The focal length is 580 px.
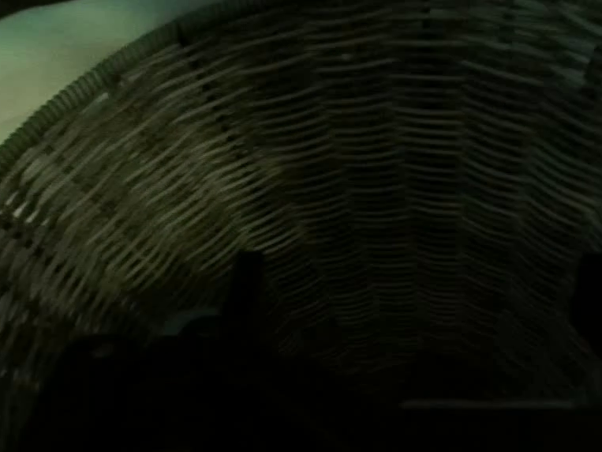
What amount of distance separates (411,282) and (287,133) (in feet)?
0.354

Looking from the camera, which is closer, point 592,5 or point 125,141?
point 592,5

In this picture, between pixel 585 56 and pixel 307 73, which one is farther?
pixel 307 73

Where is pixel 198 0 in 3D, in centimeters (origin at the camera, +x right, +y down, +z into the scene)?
(-4.4, -9.8, 24.8)

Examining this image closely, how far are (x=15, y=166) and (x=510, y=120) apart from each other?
0.586 ft

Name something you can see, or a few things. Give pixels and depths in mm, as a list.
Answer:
- basket [383, 120]: 231 mm

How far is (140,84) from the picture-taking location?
0.208 m

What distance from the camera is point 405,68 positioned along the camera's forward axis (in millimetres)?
214

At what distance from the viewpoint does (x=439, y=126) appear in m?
0.229

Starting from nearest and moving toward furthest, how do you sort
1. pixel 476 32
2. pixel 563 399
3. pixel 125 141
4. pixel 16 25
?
1. pixel 476 32
2. pixel 125 141
3. pixel 16 25
4. pixel 563 399

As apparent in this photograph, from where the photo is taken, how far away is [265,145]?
0.241 metres

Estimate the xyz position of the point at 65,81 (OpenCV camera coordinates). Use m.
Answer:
(-0.104, -0.064, 0.255)

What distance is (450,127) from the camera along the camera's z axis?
0.750 ft

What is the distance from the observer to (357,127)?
235mm

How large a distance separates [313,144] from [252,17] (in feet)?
0.195

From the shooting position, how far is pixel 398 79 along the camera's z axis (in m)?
0.218

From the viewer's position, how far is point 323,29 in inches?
8.15

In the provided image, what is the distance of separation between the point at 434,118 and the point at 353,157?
38 millimetres
